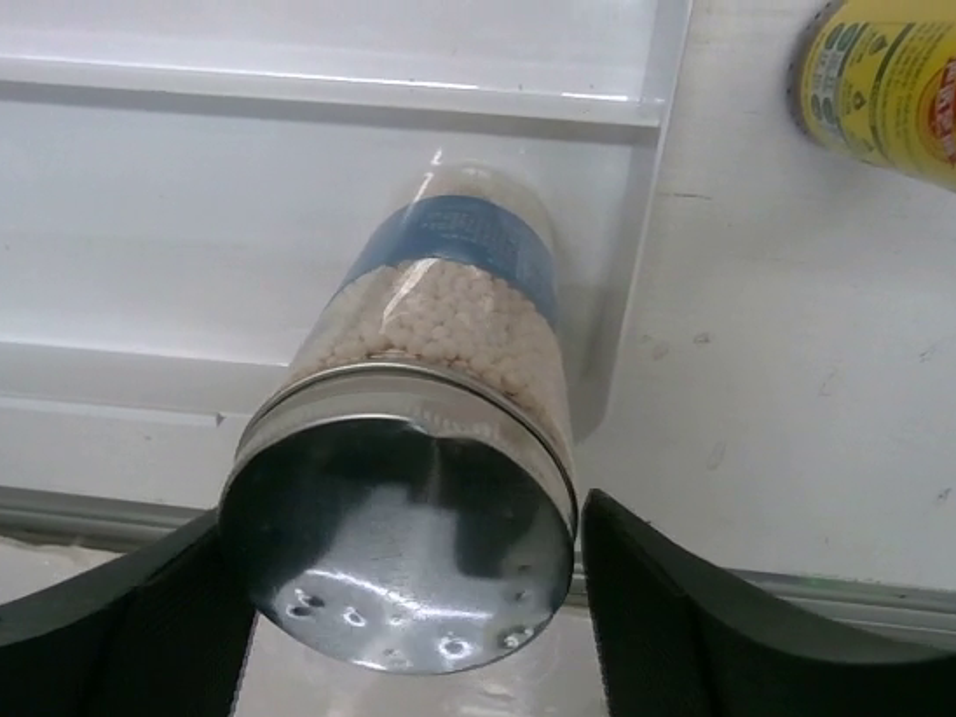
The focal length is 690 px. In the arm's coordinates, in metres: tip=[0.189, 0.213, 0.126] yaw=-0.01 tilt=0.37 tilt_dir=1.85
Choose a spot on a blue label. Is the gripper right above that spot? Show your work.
Blue label: pixel (459, 234)
Spot straight below the gripper: (426, 505)
Error right in the picture ≈ 0.003 m
Error up in the picture ≈ 0.048 m
Picture right, in the arm's axes = (cos(yaw), sin(yaw)) = (cos(-0.01), sin(-0.01)) = (1.000, -0.010)
Picture up, in the arm's axes = (-sin(yaw), cos(yaw)) = (0.010, 1.000)
Move = error right · picture right + error up · picture up = 0.003 · (1.000, -0.010) + 0.048 · (0.010, 1.000) = (0.003, 0.048) m
New position = tip + move = (0.189, 0.213) + (0.003, 0.048) = (0.192, 0.261) m
Distance to move = √(0.003² + 0.048²) = 0.048 m
Lined up (within 0.02 m)? 0.048 ≥ 0.02, so no
